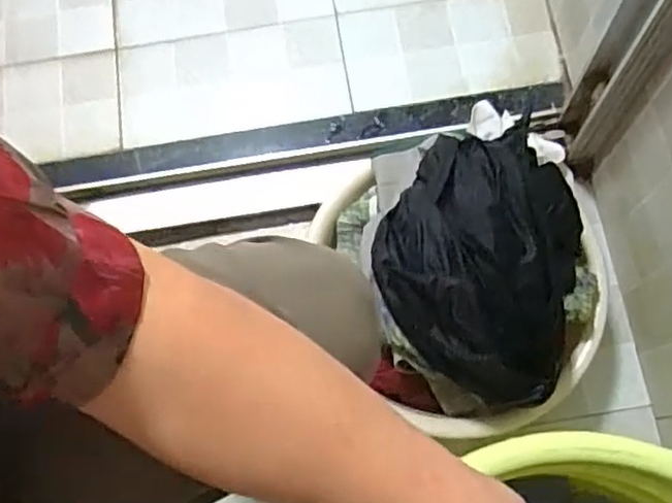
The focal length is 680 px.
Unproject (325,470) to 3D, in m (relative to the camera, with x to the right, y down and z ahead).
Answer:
(-0.004, 0.092, 0.285)

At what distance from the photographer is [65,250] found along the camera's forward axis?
0.251 m

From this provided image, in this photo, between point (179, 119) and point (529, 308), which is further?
point (179, 119)

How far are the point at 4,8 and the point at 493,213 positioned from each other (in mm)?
817

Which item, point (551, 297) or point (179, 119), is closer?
point (551, 297)

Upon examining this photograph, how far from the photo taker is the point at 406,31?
2.977 feet

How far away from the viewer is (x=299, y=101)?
0.932 metres

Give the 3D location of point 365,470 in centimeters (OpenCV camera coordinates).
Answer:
(1.3, 9.3, 28.7)

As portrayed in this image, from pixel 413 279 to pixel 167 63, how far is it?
531mm

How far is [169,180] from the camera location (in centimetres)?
83.3

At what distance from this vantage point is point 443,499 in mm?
296

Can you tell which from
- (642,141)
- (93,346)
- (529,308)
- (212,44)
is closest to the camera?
(93,346)

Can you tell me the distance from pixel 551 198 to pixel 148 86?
1.937 ft

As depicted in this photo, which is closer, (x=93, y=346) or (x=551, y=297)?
(x=93, y=346)

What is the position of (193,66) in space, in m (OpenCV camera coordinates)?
(-0.195, -0.254, 0.934)

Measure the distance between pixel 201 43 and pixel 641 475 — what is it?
29.32 inches

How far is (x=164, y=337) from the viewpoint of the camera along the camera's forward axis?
27.7 centimetres

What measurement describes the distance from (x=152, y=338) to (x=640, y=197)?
0.590 meters

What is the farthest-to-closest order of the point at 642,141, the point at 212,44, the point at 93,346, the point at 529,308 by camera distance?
the point at 212,44
the point at 642,141
the point at 529,308
the point at 93,346

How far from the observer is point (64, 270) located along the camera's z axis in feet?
0.827

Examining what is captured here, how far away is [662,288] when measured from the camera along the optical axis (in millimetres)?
705

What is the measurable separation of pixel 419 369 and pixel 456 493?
1.128 feet

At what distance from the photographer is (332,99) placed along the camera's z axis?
92.6 centimetres
